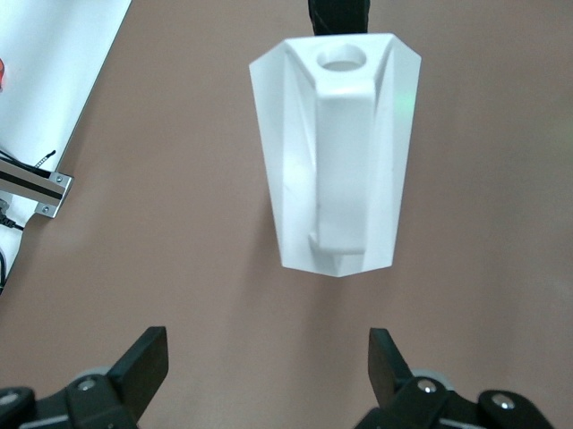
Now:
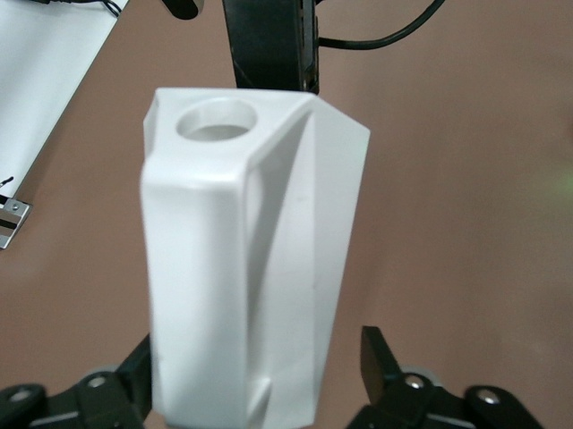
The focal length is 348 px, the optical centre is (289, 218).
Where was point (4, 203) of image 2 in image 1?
[49, 176]
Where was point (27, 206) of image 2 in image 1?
[69, 178]
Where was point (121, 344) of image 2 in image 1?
[166, 299]
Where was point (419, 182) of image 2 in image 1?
[440, 135]
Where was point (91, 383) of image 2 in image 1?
on the gripper
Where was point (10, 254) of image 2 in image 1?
[58, 222]
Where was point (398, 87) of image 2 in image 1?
[416, 41]
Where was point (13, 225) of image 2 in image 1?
[59, 196]
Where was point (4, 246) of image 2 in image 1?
[52, 215]
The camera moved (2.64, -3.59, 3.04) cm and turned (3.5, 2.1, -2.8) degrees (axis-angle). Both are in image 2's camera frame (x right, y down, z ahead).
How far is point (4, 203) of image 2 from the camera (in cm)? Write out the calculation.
Match in image 1: (49, 176)
Lens distortion: small
Corrected for the turn = (49, 176) rotated by (-3.5, -2.1, 2.8) degrees = (33, 184)
Disparity in x = 33 - 4 = 29 px
Pixels from centre = 33 - 289 = -256 px
Depth = (focal length × move right - pixels from centre × move ahead) / disparity = (348 × 2.64 - (-256) × 3.04) / 29 = (918.72 - (-778.24)) / 29 = 1696.96 / 29 = 58.5 cm
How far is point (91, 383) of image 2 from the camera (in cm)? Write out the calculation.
Match in image 1: it moves with the camera, so can't triangulate
Estimated depth ≈ 10.5 cm
